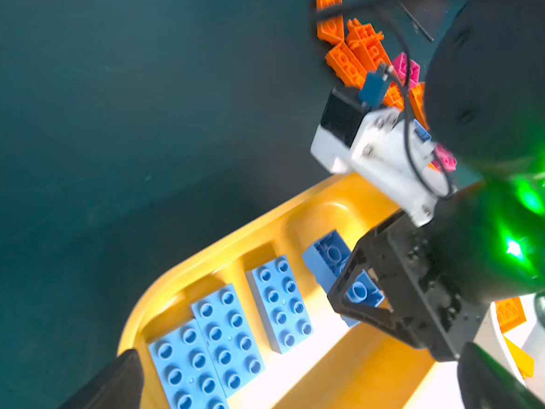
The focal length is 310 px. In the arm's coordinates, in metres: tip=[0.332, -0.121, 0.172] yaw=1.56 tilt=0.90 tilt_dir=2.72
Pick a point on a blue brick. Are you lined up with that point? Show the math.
Blue brick: at (227, 332)
Spot straight below the gripper: (201, 326)
Gap right in the picture: about 0.018 m
Gap up in the picture: about -0.004 m
Picture right, in the arm's axes = (cos(yaw), sin(yaw)) = (cos(1.56), sin(1.56)) = (0.011, 1.000)
Picture up, in the arm's axes = (-sin(yaw), cos(yaw)) = (-1.000, 0.011)
Move = gap right * picture right + gap up * picture up = 0.018 * (0.011, 1.000) + (-0.004) * (-1.000, 0.011) = (0.004, 0.018) m
New position = tip + move = (0.332, -0.121) + (0.004, 0.018) = (0.336, -0.103) m
Length of the move = sqrt(0.004^2 + 0.018^2) = 0.018 m
Lined up (within 0.02 m)? 0.018 < 0.02, so yes
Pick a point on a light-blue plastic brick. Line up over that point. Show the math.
Light-blue plastic brick: at (273, 285)
Spot straight below the gripper: (201, 326)
Gap right in the picture: about 0.053 m
Gap up in the picture: about 0.026 m
Picture right, in the arm's axes = (cos(yaw), sin(yaw)) = (cos(1.56), sin(1.56)) = (0.011, 1.000)
Picture up, in the arm's axes = (-sin(yaw), cos(yaw)) = (-1.000, 0.011)
Move = gap right * picture right + gap up * picture up = 0.053 * (0.011, 1.000) + 0.026 * (-1.000, 0.011) = (-0.025, 0.053) m
New position = tip + move = (0.332, -0.121) + (-0.025, 0.053) = (0.307, -0.068) m
Length of the move = sqrt((-0.025)^2 + 0.053^2) = 0.059 m
Already lined up (within 0.02 m)? 0.059 >= 0.02, so no
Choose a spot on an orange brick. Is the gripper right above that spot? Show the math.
Orange brick: at (331, 34)
Spot straight below the gripper: (201, 326)
Gap right in the picture: about 0.121 m
Gap up in the picture: about 0.286 m
Picture right, in the arm's axes = (cos(yaw), sin(yaw)) = (cos(1.56), sin(1.56)) = (0.011, 1.000)
Picture up, in the arm's axes = (-sin(yaw), cos(yaw)) = (-1.000, 0.011)
Move = gap right * picture right + gap up * picture up = 0.121 * (0.011, 1.000) + 0.286 * (-1.000, 0.011) = (-0.285, 0.124) m
New position = tip + move = (0.332, -0.121) + (-0.285, 0.124) = (0.047, 0.003) m
Length of the move = sqrt((-0.285)^2 + 0.124^2) = 0.311 m
Lined up (within 0.02 m)? 0.311 >= 0.02, so no
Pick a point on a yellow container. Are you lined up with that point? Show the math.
Yellow container: at (350, 378)
Spot straight below the gripper: (201, 326)
Gap right in the picture: about 0.133 m
Gap up in the picture: about -0.045 m
Picture right, in the arm's axes = (cos(yaw), sin(yaw)) = (cos(1.56), sin(1.56)) = (0.011, 1.000)
Picture up, in the arm's axes = (-sin(yaw), cos(yaw)) = (-1.000, 0.011)
Move = gap right * picture right + gap up * picture up = 0.133 * (0.011, 1.000) + (-0.045) * (-1.000, 0.011) = (0.046, 0.133) m
New position = tip + move = (0.332, -0.121) + (0.046, 0.133) = (0.378, 0.012) m
Length of the move = sqrt(0.046^2 + 0.133^2) = 0.141 m
Lined up (within 0.02 m)? 0.141 >= 0.02, so no
